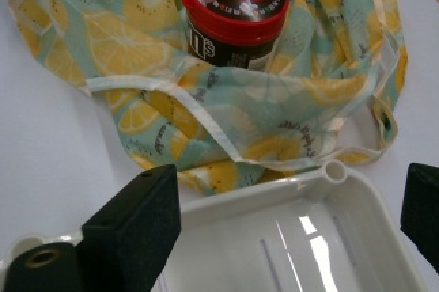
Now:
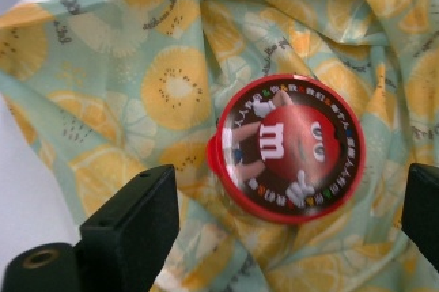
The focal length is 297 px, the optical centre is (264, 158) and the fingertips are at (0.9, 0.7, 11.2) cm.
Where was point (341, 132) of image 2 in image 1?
out of view
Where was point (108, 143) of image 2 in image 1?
[106, 7]
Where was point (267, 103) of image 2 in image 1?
out of view
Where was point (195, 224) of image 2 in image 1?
[179, 58]
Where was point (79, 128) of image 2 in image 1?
out of view
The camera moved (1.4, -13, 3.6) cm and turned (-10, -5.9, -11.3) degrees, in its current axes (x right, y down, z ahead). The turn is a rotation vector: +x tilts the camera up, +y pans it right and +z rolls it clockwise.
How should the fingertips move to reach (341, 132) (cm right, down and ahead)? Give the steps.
Same point in image 1: out of view, so can't triangulate
Depth ≈ 13.1 cm
Right of the camera = (x − centre x) × depth ÷ focal length = (341 − 264) × 13.1 ÷ 297 = 3.4 cm
Down from the camera = (y − centre y) × depth ÷ focal length = (132 − 158) × 13.1 ÷ 297 = -1.1 cm
From the fingertips = (right, down, depth) − fingertips = (3.4, -1.1, 13.1) − (0.9, 0.7, 11.2) = (2.5, -1.8, 1.9) cm
If I closed now, would that point be between the fingertips? no
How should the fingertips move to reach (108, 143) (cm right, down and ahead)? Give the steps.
Same point in image 1: (106, 7)
Lens distortion: small
Corrected for the turn = (106, 7) rotated by (10, 5.9, 11.3) degrees = (167, -85)
Disparity in y = -85 − 143 = -228 px
Pixels from centre = -85 − 158 = -243 px
Depth = (focal length × move down − pixels from centre × move ahead) ÷ disparity = (297 × (-13) − (-243) × 3.6) ÷ (-228) = (-3861 − (-874.8)) ÷ (-228) = -2986.2 ÷ (-228) = 13.1 cm
Right of the camera = (x − centre x) × depth ÷ focal length = (108 − 264) × 13.1 ÷ 297 = -6.9 cm
Down from the camera = (y − centre y) × depth ÷ focal length = (143 − 158) × 13.1 ÷ 297 = -0.7 cm
From the fingertips = (right, down, depth) − fingertips = (-6.9, -0.7, 13.1) − (0.9, 0.7, 11.2) = (-7.8, -1.4, 1.9) cm
If I closed now, would that point be between the fingertips? no
